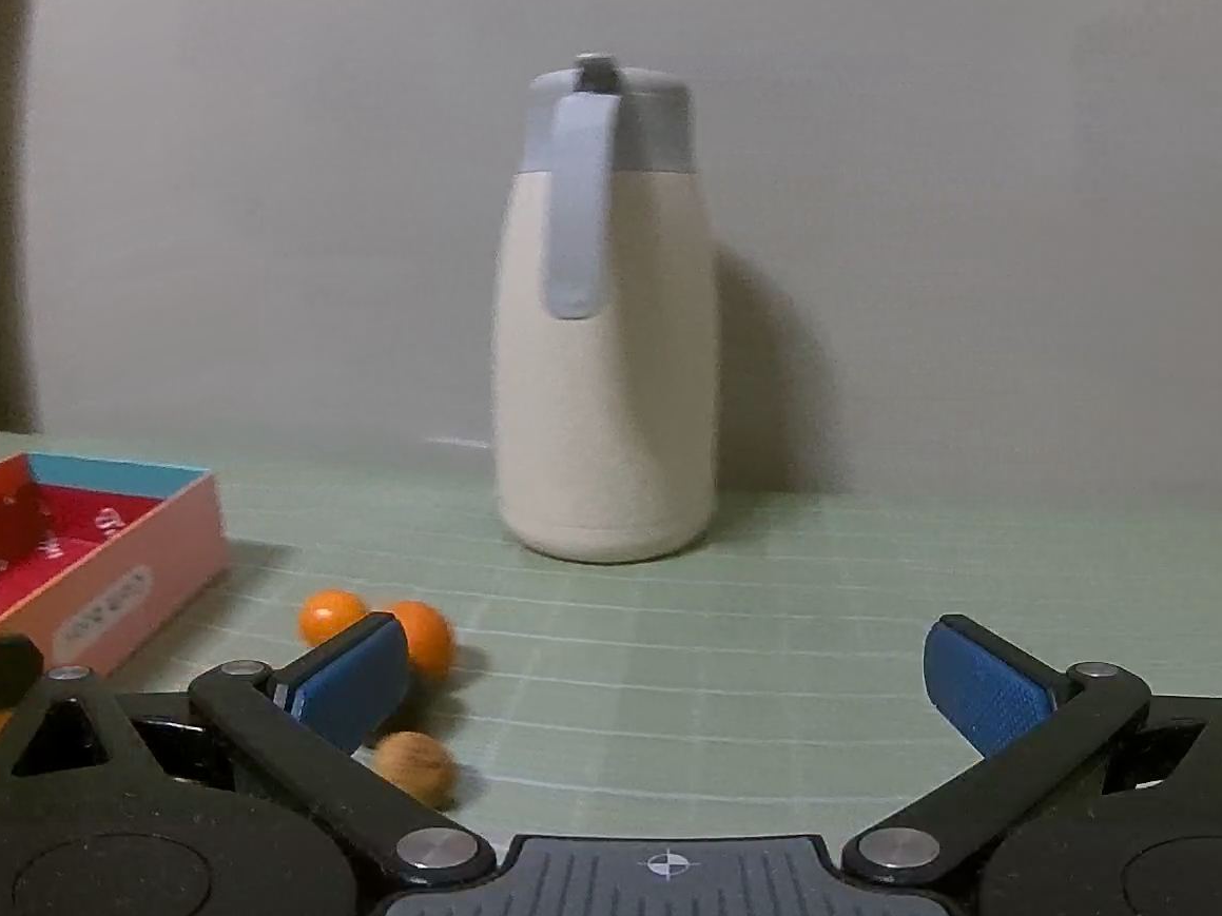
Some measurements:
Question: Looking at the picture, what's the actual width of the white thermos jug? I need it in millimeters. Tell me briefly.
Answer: 120 mm or so.

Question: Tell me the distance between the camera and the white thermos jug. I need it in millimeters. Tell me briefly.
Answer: Looks like 399 mm.

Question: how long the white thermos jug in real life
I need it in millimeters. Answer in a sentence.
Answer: I make the white thermos jug about 267 mm.

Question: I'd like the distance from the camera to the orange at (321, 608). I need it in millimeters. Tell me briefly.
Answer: Looks like 318 mm.

